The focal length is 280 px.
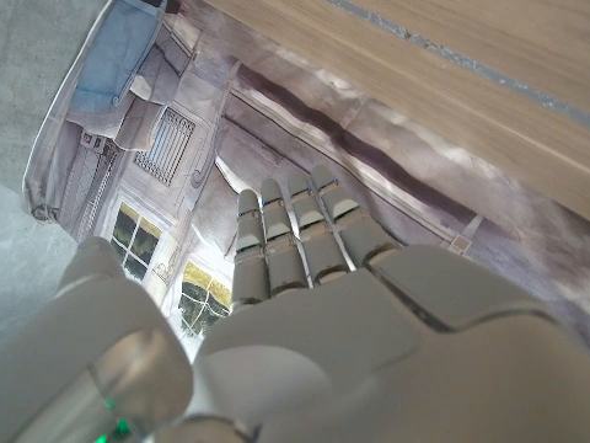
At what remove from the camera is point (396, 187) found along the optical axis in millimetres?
582

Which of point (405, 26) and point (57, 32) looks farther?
point (57, 32)

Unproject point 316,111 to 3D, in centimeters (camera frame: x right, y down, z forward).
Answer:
(4.3, -21.7, 60.4)

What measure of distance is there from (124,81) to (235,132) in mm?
450

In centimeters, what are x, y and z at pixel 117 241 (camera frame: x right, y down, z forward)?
(-57.9, 6.0, 83.7)

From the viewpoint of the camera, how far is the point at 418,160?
0.569 meters

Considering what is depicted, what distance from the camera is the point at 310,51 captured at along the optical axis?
0.550m

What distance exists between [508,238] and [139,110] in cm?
93.2

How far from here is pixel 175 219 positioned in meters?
0.777

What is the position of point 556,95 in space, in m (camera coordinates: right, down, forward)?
(0.231, -0.103, 0.275)

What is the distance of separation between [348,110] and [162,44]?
0.548 meters

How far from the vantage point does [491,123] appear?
392mm

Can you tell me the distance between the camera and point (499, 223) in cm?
54.2

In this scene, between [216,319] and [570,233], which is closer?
[570,233]

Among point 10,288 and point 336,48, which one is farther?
point 10,288

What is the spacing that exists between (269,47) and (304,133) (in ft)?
0.674

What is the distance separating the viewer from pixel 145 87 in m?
0.756

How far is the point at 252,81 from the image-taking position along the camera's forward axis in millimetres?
627

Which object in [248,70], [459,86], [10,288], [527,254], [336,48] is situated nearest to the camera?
[459,86]

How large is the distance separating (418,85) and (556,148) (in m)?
0.172

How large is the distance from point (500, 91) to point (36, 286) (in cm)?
163.6

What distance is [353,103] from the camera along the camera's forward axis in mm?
596

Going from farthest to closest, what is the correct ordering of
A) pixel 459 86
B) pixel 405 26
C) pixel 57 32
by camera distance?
pixel 57 32 → pixel 459 86 → pixel 405 26
